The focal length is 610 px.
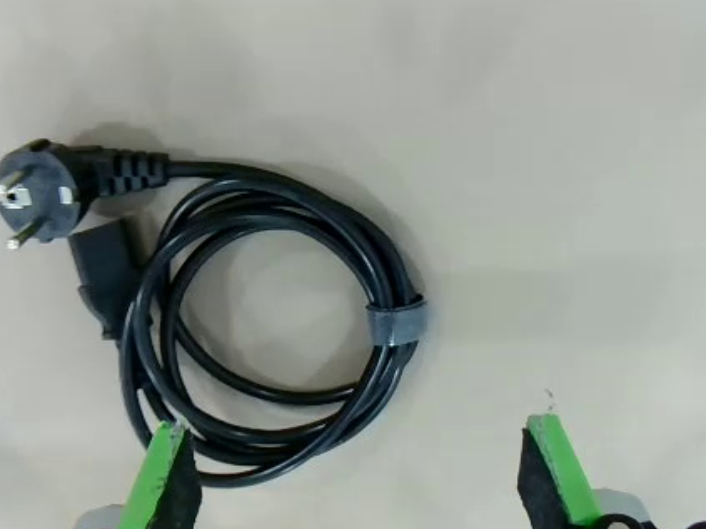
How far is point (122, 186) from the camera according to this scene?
204mm

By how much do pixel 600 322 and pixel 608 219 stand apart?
0.138ft

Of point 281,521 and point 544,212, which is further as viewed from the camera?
point 281,521

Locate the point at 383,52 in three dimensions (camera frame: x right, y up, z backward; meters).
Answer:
(0.010, 0.073, -0.200)

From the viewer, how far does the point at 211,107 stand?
20.7cm

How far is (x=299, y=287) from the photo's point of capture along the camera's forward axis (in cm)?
22.6

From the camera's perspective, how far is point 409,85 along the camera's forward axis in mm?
204

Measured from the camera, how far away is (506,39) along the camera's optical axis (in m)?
0.198

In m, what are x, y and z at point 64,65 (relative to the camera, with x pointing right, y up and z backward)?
(-0.109, 0.076, -0.203)

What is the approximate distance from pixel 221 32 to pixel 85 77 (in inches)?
2.16

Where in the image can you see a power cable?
[399, 322]

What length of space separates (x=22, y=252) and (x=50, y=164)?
61 mm

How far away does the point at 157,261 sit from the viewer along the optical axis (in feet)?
0.656

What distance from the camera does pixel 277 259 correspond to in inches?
8.78

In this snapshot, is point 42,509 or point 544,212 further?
point 42,509

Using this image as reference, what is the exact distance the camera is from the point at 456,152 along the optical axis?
0.688 feet

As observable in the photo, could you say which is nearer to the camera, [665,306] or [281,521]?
[665,306]

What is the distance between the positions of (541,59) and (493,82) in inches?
0.78
